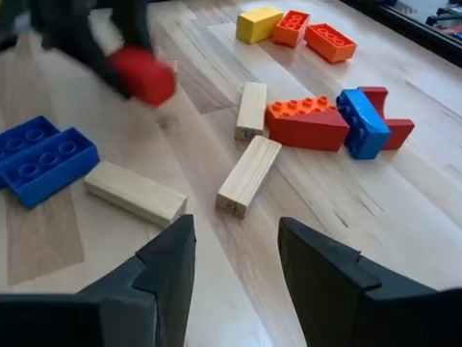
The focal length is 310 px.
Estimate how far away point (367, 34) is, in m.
0.46
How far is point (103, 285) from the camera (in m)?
0.06
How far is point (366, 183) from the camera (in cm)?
26.2
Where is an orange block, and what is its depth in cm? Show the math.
Position in the image: (330, 43)
Edges: (307, 29), (349, 57)
Apparent size = sqrt((349 - 307)^2 + (57 - 29)^2) = 50 px
Real size: about 6.7 cm
Distance from the camera = focal length * real size / apparent size = 310 * 6.7 / 50 = 41.5 cm
